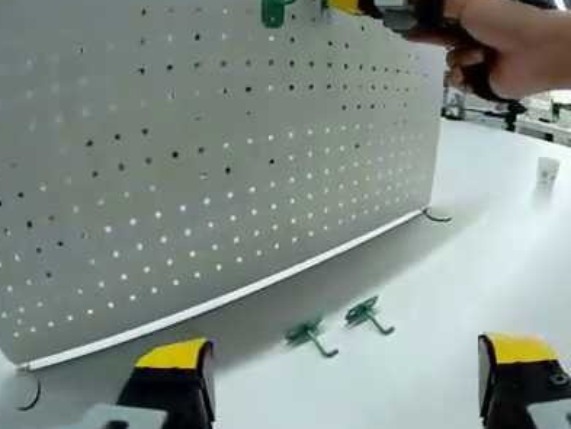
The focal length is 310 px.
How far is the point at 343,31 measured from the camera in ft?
1.015

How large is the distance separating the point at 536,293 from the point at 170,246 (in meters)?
0.448

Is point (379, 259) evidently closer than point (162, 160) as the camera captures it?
No

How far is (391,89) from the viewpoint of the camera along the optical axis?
0.386 m

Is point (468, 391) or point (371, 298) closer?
point (468, 391)

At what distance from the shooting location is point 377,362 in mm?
258

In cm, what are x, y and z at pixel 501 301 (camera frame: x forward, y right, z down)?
(30.0, 26.1, 11.4)

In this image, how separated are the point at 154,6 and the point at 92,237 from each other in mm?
205

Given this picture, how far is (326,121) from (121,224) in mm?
249

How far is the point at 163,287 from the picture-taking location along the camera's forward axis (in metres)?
0.301

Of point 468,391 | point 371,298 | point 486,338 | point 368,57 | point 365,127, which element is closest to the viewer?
point 486,338

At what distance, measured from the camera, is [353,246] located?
0.452m

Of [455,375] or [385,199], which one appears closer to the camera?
[455,375]

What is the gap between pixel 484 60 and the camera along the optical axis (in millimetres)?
196

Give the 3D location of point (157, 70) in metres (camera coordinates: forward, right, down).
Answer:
(0.226, -0.114, -0.118)

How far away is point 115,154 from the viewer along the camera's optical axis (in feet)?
0.764

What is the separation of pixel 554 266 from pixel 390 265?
274 millimetres

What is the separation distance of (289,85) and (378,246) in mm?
273

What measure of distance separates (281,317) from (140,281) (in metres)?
0.156

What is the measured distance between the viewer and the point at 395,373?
24.4cm

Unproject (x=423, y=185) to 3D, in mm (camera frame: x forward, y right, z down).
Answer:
(519, 251, -52)

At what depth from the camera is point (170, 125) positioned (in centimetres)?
25.2

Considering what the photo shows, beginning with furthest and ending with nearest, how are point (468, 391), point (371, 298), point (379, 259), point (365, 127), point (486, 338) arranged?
1. point (379, 259)
2. point (365, 127)
3. point (371, 298)
4. point (468, 391)
5. point (486, 338)
